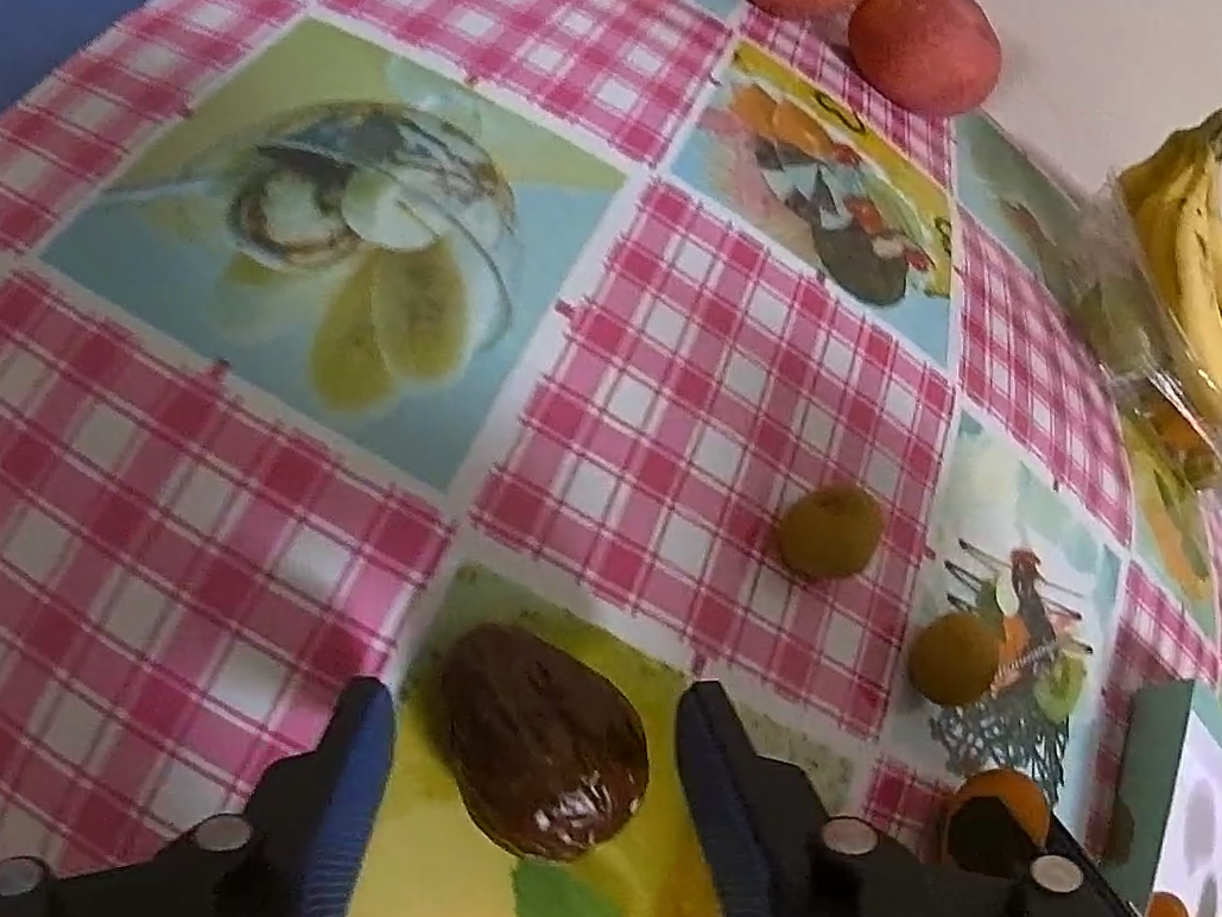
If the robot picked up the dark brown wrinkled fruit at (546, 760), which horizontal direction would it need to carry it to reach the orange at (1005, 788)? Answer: Right
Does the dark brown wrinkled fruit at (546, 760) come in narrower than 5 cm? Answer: Yep
